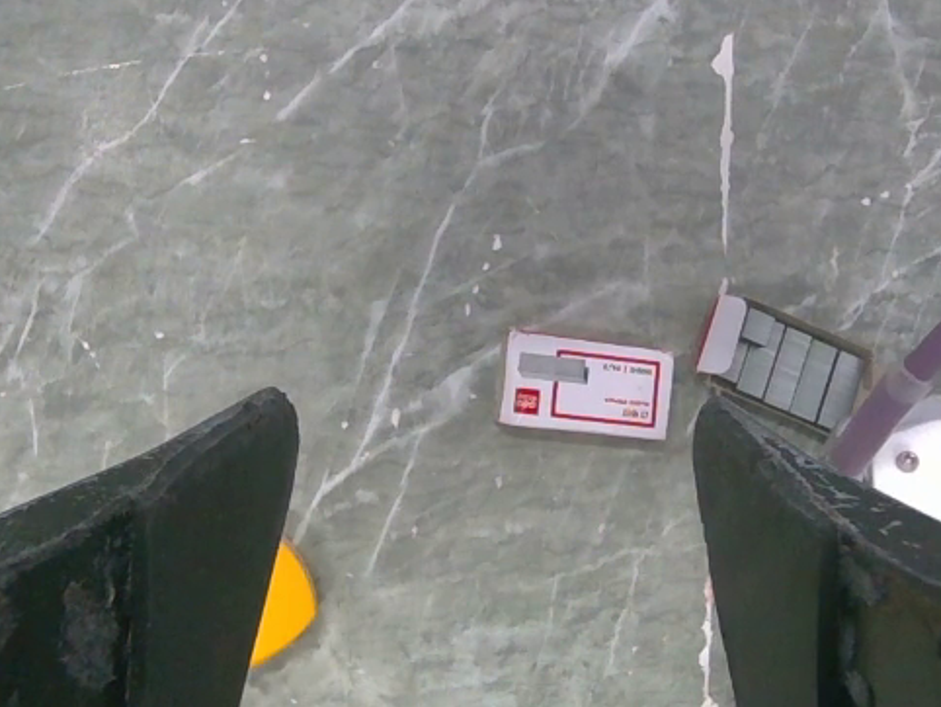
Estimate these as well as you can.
**Please estimate how far the red-and-white box at [588, 387] lies ahead of the gripper tips along its pointing axis. (Unit: cm)**
10.9

**Operator check: the red-and-white box at [588, 387] left or right of TCP?**
right

